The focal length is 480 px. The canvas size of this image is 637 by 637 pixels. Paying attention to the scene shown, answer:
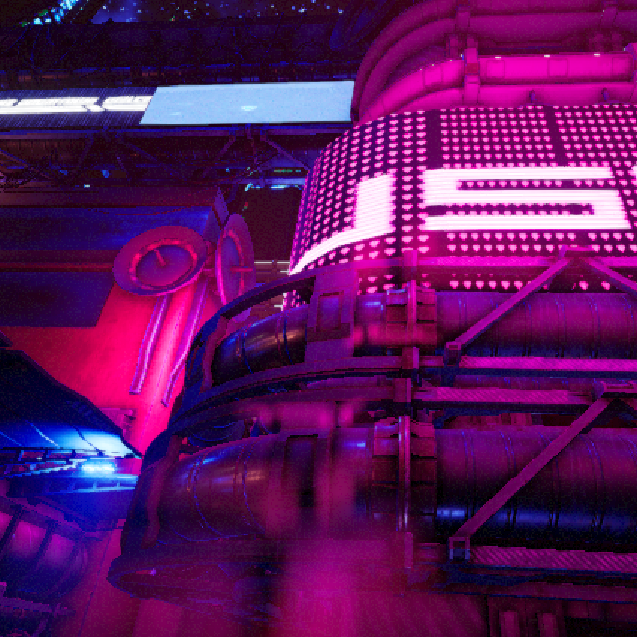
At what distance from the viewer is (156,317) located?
21.5 metres

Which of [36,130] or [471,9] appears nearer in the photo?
[471,9]

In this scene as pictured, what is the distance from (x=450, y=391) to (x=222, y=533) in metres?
3.78

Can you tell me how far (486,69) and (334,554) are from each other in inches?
615

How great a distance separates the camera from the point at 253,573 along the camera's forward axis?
8917 mm

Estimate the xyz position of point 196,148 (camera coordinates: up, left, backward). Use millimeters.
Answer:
(9433, 6760, -28970)

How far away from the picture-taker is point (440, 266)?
25.4ft

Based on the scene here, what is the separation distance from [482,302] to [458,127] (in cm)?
682

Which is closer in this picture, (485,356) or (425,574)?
(425,574)

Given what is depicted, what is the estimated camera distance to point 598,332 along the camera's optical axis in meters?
6.85

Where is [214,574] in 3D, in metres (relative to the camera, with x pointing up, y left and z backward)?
(-6.11, 2.44, -10.98)

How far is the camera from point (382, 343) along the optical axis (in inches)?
291

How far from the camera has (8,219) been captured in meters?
28.2

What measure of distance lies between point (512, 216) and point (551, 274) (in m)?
3.58

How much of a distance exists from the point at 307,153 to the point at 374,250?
1941cm

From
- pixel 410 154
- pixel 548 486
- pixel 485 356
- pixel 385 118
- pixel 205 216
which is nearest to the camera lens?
pixel 548 486

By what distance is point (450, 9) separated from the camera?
729 inches

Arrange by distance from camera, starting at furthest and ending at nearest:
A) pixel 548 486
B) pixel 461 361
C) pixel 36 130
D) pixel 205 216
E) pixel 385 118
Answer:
pixel 36 130 > pixel 205 216 > pixel 385 118 > pixel 461 361 > pixel 548 486

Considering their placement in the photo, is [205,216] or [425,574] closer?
[425,574]

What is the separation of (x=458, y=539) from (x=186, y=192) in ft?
85.7

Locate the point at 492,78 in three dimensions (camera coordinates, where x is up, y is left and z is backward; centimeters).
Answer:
(744, -553, -1554)

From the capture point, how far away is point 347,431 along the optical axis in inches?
243

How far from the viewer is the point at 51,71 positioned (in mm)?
31040
